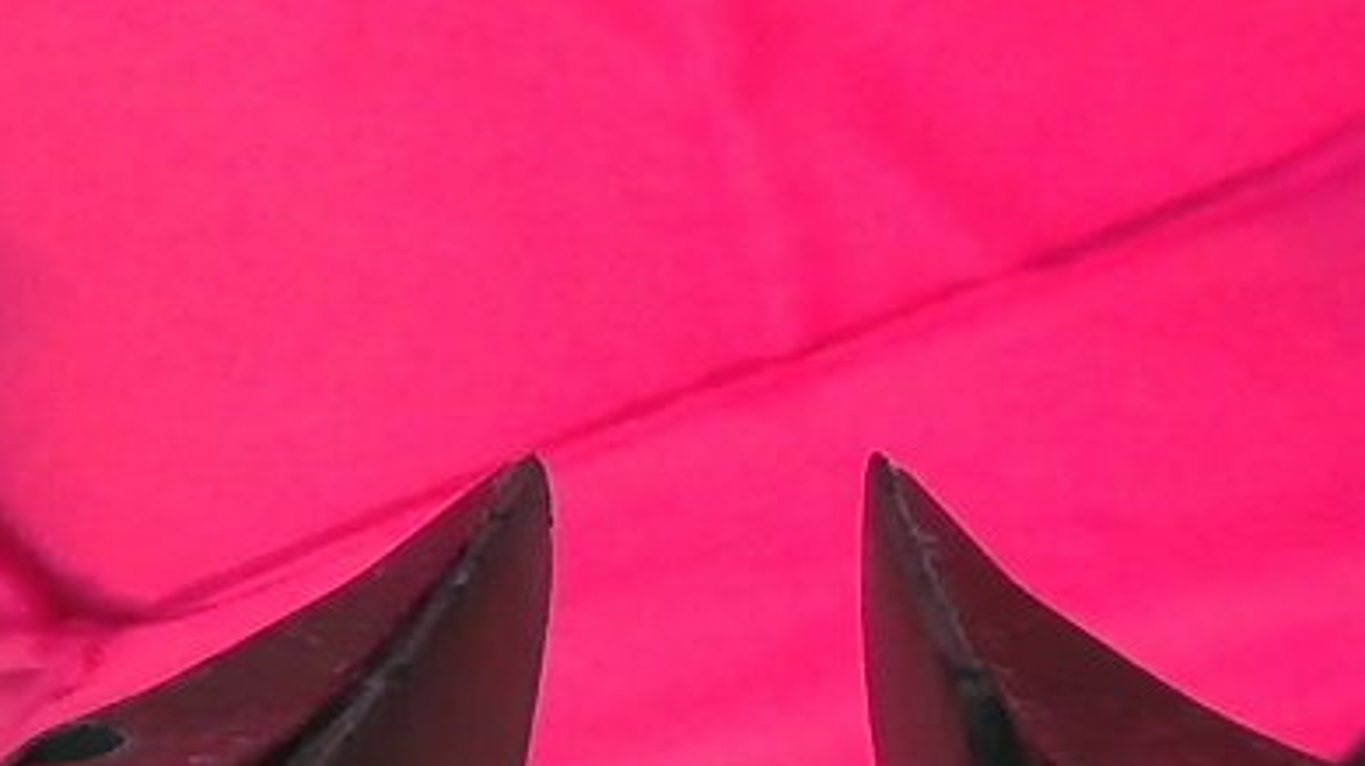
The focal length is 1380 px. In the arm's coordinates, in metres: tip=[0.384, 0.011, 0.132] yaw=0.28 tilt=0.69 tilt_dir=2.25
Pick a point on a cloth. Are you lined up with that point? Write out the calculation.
Cloth: pixel (1002, 19)
Going straight down, the gripper lands at: (926, 273)
Error right in the image ~ 0.013 m
Error up in the image ~ 0.047 m
Image right, in the arm's axes = (cos(yaw), sin(yaw)) = (cos(0.28), sin(0.28)) = (0.961, 0.276)
Image up, in the arm's axes = (-sin(yaw), cos(yaw)) = (-0.276, 0.961)
Move = error right * image right + error up * image up = 0.013 * (0.961, 0.276) + 0.047 * (-0.276, 0.961) = (0.000, 0.049) m
Goal = tip + move = (0.384, 0.011) + (0.000, 0.049) = (0.384, 0.060) m
Length of the move = sqrt(0.000**2 + 0.049**2) = 0.049 m
Lined up (within 0.02 m)? 0.049 >= 0.02, so no
